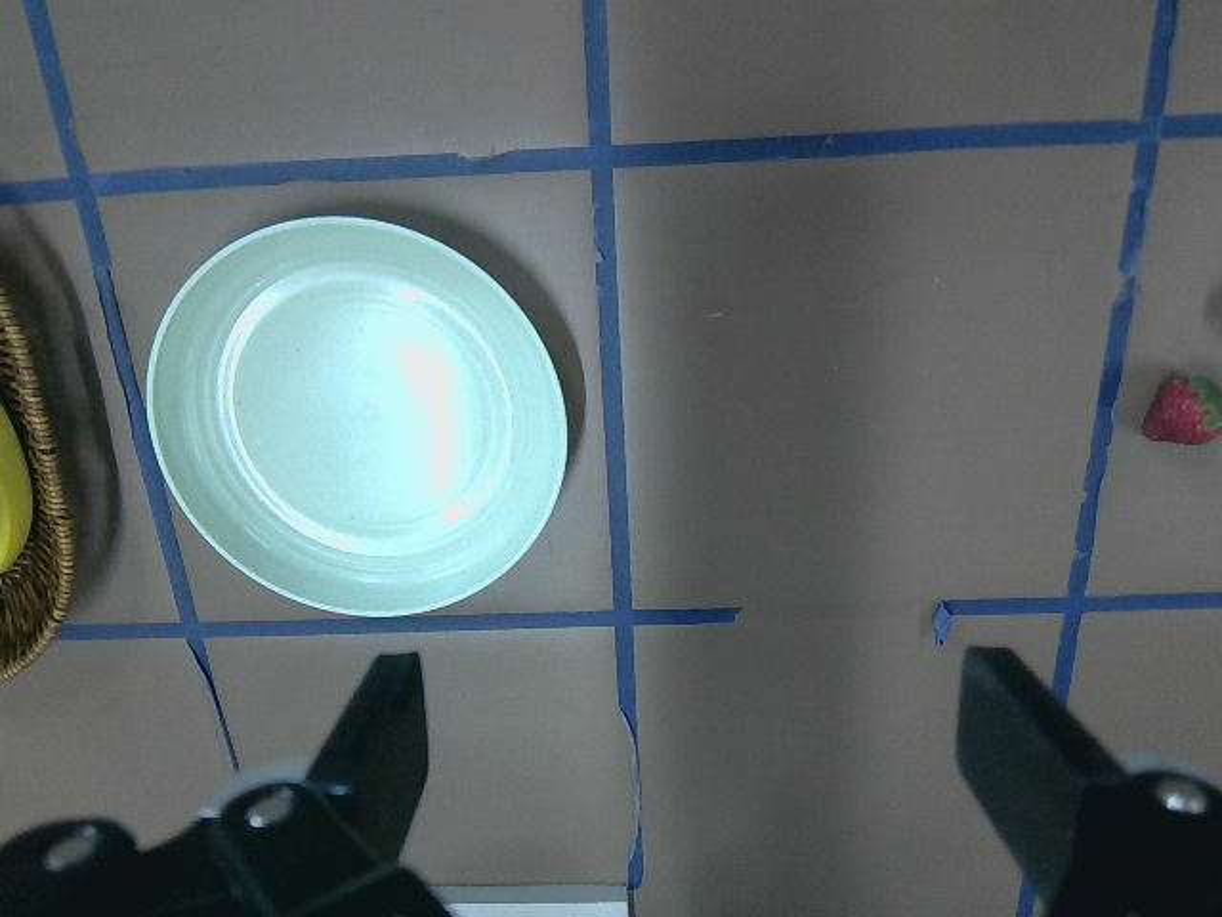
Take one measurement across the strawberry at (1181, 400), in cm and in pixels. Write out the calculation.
Actual size ≈ 3.1 cm
Edges: (1181, 375), (1181, 442)
Size in the image = 442 − 375 = 67 px
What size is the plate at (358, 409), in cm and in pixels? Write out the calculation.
Actual size ≈ 19.4 cm
Edges: (205, 265), (507, 568)
Size in the image = √((507 − 205)² + (568 − 265)²) = 428 px
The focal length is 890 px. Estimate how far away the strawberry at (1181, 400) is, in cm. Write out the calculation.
Distance from the camera = focal length × actual size ÷ size in the image = 890 × 3.1 ÷ 67 = 41.2 cm
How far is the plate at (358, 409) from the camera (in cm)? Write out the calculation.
Distance from the camera = focal length × actual size ÷ size in the image = 890 × 19.4 ÷ 428 = 40.3 cm
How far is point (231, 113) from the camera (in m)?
0.392
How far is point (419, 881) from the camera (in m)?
0.081
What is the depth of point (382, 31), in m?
0.379
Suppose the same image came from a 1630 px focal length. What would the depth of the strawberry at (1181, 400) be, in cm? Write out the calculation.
Distance from the camera = focal length × actual size ÷ size in the image = 1630 × 3.1 ÷ 67 = 75.4 cm
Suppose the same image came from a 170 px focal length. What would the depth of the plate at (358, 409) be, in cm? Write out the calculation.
Distance from the camera = focal length × actual size ÷ size in the image = 170 × 19.4 ÷ 428 = 7.7 cm
